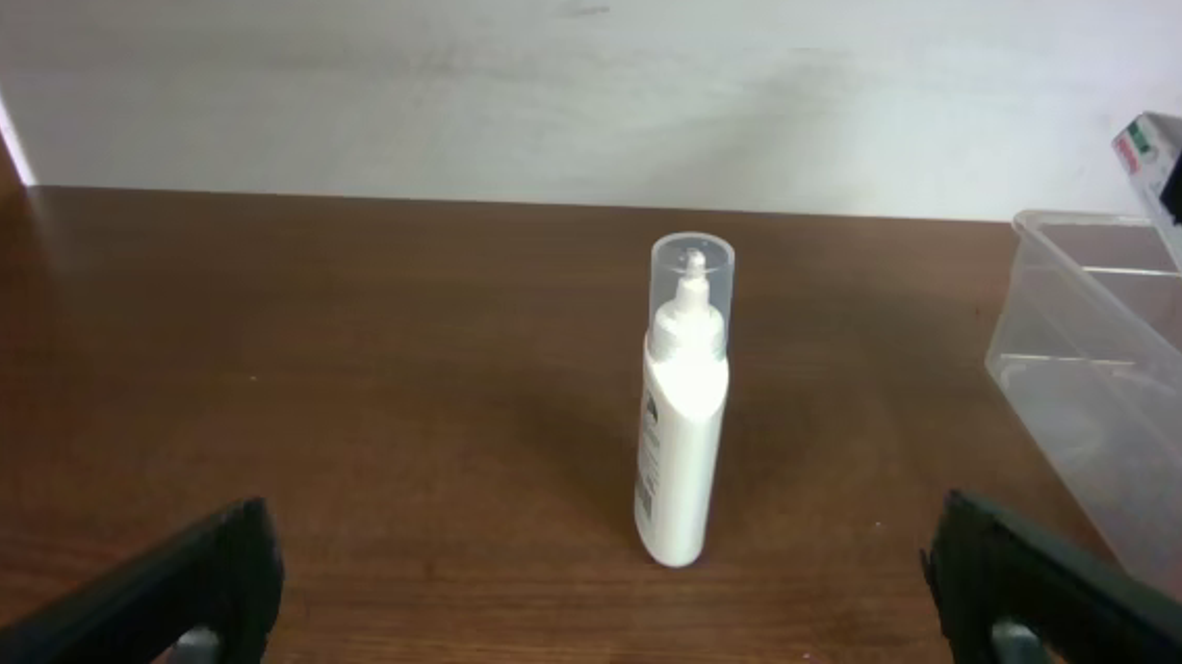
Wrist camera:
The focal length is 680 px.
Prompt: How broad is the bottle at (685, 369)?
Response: Approximately 2.9 centimetres

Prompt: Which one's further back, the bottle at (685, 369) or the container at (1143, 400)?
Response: The container

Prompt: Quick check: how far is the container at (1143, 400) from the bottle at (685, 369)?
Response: Approximately 20.3 centimetres

